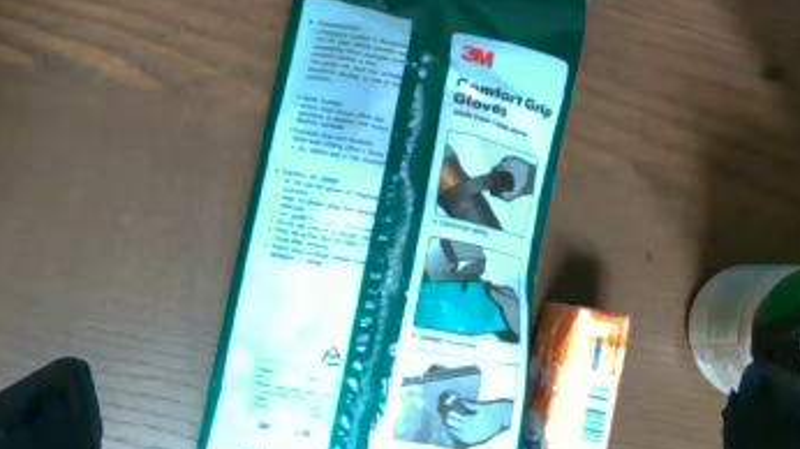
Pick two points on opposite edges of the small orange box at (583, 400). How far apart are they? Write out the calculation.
True size ≈ 3.4 cm
Edges: (533, 392), (613, 405)
Size in the image = √((613 - 533)² + (405 - 392)²) = 81 px
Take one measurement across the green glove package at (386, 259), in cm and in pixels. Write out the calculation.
True size ≈ 13.0 cm
Edges: (246, 231), (534, 289)
Size in the image = √((534 - 246)² + (289 - 231)²) = 294 px
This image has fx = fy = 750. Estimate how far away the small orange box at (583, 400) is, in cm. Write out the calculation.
Distance = focal length · true size / size in the image = 750 · 3.4 / 81 = 31.5 cm
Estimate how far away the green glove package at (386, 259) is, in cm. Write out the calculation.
Distance = focal length · true size / size in the image = 750 · 13.0 / 294 = 33.2 cm
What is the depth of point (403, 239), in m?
0.321
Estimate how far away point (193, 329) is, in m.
0.351
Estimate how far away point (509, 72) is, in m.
0.347
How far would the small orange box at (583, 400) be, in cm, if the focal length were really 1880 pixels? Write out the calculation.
Distance = focal length · true size / size in the image = 1880 · 3.4 / 81 = 78.9 cm
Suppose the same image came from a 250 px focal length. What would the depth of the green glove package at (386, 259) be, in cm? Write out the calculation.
Distance = focal length · true size / size in the image = 250 · 13.0 / 294 = 11.1 cm
